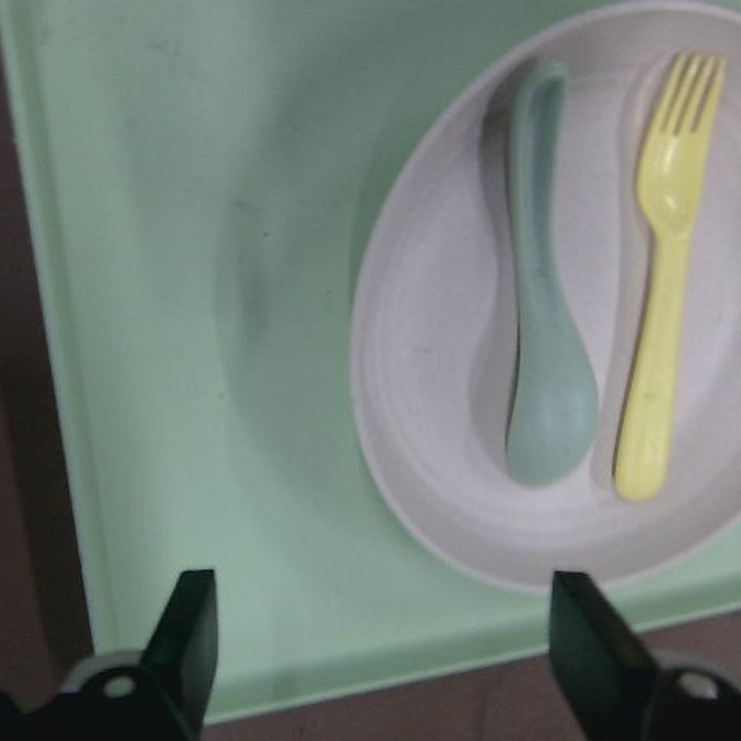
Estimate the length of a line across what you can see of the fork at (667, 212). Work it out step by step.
Actual size ≈ 17.5 cm
Edge pixels: (626, 499), (691, 52)
Size in pixels = √((691 - 626)² + (499 - 52)²) = 452 px
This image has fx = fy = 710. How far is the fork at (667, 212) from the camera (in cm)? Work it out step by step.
Distance from the camera = focal length · actual size / size in pixels = 710 · 17.5 / 452 = 27.5 cm
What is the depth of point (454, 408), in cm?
28.3
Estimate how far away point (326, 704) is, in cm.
30.3
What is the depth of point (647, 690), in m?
0.121
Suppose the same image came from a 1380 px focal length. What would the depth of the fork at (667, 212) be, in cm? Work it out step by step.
Distance from the camera = focal length · actual size / size in pixels = 1380 · 17.5 / 452 = 53.4 cm
